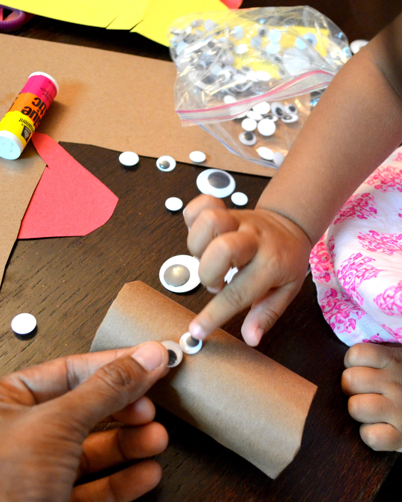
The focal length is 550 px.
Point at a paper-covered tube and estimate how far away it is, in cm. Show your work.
Position in the image: (215, 381)
Opposite edges: (113, 303), (299, 445)
Apparent size = √((299 − 113)² + (445 − 303)²) = 234 px
Real size ≈ 10.0 cm
Distance from the camera = focal length × real size ÷ apparent size = 550 × 10.0 ÷ 234 = 23.5 cm
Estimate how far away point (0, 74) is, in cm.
34.9
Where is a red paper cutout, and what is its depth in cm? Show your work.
Position in the image: (65, 196)
Opposite edges: (46, 134), (74, 235)
Apparent size = √((74 − 46)² + (235 − 134)²) = 105 px
Real size ≈ 5.8 cm
Distance from the camera = focal length × real size ÷ apparent size = 550 × 5.8 ÷ 105 = 30.4 cm
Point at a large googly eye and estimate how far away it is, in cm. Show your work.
Position in the image: (180, 273)
Opposite edges: (160, 281), (198, 265)
Apparent size = √((198 − 160)² + (281 − 265)²) = 41 px
Real size ≈ 2.2 cm
Distance from the camera = focal length × real size ÷ apparent size = 550 × 2.2 ÷ 41 = 29.5 cm
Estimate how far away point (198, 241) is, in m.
0.23
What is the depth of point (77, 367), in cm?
22.8
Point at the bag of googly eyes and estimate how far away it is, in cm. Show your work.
Position in the image: (255, 74)
Opposite edges: (175, 97), (348, 48)
Apparent size = √((348 − 175)² + (97 − 48)²) = 180 px
Real size ≈ 12.2 cm
Distance from the camera = focal length × real size ÷ apparent size = 550 × 12.2 ÷ 180 = 37.3 cm
